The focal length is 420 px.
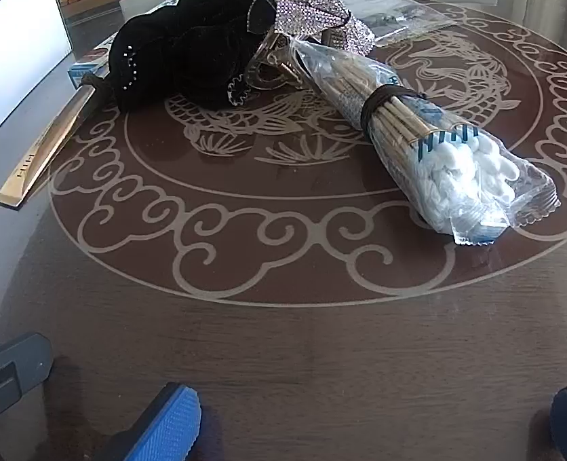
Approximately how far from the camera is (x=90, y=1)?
2.381 metres

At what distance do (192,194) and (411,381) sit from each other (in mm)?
123

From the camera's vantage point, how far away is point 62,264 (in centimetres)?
17.3

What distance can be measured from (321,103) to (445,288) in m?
0.129

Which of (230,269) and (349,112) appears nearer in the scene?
(230,269)

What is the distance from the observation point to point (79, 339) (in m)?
0.144

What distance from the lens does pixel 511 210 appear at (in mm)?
126

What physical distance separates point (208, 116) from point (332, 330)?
15.1cm

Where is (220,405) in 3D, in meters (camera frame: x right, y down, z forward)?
(-0.021, 0.052, 0.118)

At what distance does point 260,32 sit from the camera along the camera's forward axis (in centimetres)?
19.8

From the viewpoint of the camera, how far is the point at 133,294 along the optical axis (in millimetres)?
153

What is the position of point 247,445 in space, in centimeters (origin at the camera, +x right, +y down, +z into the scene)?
(-1.3, 6.1, 10.9)

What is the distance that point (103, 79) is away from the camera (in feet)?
0.853

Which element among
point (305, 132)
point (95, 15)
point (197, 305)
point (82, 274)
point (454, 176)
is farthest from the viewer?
point (95, 15)

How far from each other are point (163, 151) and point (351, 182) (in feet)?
0.339

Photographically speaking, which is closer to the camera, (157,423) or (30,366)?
(157,423)

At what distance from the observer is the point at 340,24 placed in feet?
0.657

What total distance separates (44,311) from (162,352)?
6.7 centimetres

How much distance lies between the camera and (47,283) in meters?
0.167

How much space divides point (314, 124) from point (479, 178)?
103 millimetres

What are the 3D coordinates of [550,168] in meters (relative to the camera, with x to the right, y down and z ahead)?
(0.120, -0.031, 0.162)

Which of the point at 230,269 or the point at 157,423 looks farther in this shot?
the point at 230,269

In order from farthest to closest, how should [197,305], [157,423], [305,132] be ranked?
[305,132]
[197,305]
[157,423]
